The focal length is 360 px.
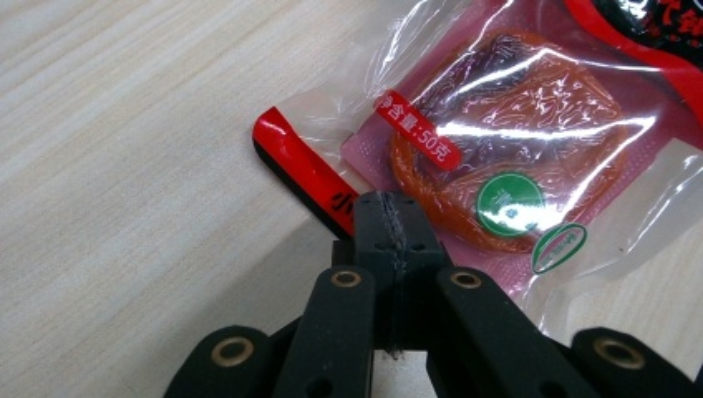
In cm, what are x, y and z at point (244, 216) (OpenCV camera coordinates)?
(-3.2, 0.6, 11.0)

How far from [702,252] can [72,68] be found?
0.748 feet

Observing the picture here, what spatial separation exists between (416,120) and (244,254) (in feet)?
0.21

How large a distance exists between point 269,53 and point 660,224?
0.471 ft

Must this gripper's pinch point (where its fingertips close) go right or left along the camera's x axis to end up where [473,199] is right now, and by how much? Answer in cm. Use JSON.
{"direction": "right", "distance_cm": 2.3}

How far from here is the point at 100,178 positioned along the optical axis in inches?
4.21

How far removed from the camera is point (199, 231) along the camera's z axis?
0.11 m

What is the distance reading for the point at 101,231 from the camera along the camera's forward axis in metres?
0.10

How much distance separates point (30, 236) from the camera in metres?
0.10

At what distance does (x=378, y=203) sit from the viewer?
0.308 feet

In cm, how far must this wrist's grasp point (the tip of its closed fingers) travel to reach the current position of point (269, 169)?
4.0

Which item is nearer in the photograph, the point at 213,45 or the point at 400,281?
the point at 400,281

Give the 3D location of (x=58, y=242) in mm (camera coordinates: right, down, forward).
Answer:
(-82, 13, 100)

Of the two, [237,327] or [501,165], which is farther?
[501,165]

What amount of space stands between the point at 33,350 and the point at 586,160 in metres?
0.16

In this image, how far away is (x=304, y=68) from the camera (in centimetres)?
12.8

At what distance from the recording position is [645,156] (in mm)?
112

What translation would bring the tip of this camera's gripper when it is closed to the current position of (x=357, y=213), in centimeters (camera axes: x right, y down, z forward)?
(-0.9, -0.3, -2.3)

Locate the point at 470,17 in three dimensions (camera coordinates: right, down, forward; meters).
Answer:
(0.039, -0.058, 0.115)

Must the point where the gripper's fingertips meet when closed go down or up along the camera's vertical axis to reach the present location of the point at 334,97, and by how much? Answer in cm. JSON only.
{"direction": "up", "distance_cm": 4.0}

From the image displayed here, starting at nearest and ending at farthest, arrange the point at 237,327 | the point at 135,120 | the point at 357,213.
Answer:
the point at 237,327
the point at 357,213
the point at 135,120

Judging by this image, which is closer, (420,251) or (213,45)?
(420,251)

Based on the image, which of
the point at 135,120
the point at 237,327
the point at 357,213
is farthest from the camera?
the point at 135,120

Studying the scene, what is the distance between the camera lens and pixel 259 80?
0.12 meters

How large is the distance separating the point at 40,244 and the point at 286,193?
0.228 ft

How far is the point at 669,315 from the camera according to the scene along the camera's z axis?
12.4 cm

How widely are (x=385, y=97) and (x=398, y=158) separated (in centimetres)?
1.8
